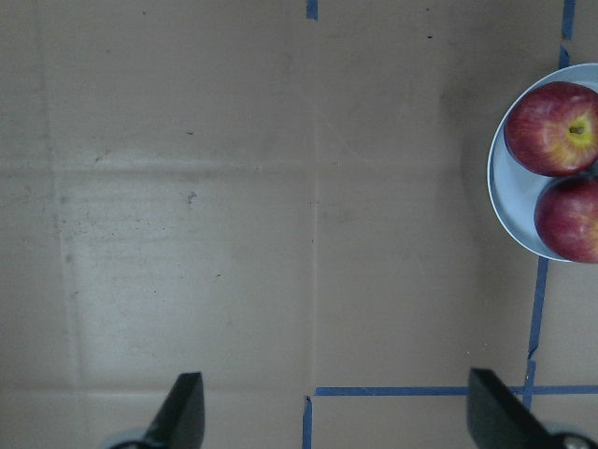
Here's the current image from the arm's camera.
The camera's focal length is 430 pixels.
<question>Is moving up or moving down in the wrist cam view what aims the gripper at the apple at 551,126? Tell me briefly.</question>
<answer>Up, in the camera frame.</answer>
<question>What move in the plane normal to the approach direction makes the tool tip face the plate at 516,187 head-on, in inches? Tell me briefly.</question>
<answer>Slide 7.5 in right and 2.7 in up.</answer>
<question>Would a 7 in advance of the TCP along its approach vector fall short of the plate? (Y/N)</question>
<answer>Y</answer>
